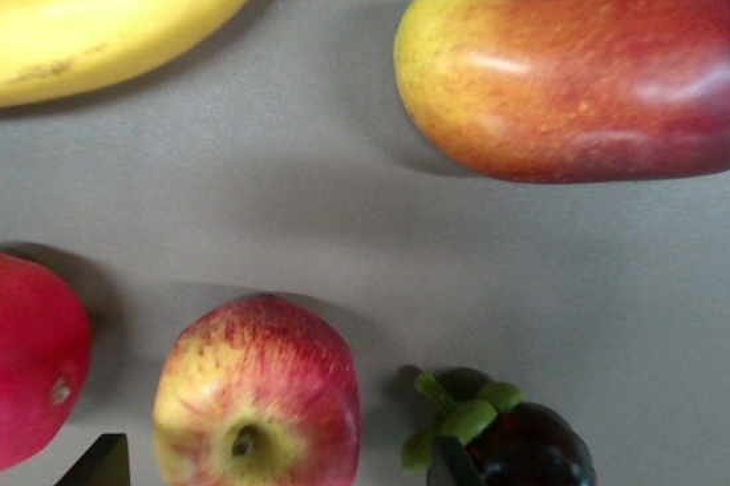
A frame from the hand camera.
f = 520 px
Question: What's the distance from the claw tips to the apple at (258, 432) in m?
Answer: 0.018

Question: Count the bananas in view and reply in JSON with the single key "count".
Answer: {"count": 1}

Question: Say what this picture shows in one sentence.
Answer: Several pieces of fruit, including a banana and a red and yellow apple, are spread out on a plain grey surface.

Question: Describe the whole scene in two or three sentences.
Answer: Five fruit-like items lie apart from each other on a grey surface, most of them cut off by the edges of the picture. A yellow banana and a long red, orange and yellow fruit are at the top, while a pinkish-red round fruit, a red and yellow apple and a dark fruit with green leafy parts are lower down. The dark tips of what look like gripper fingers show at the bottom edge.

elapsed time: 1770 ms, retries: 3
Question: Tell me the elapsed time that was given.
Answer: The elapsed time is 1770 ms.

Question: What's the approach-axis offset to the dark maroon fruit at (520, 457) from the fingertips in m?
Answer: 0.009

Question: Tell me the sideways offset of the dark maroon fruit at (520, 457) relative to the end effector. In m, please. Positive means right.
Answer: 0.081

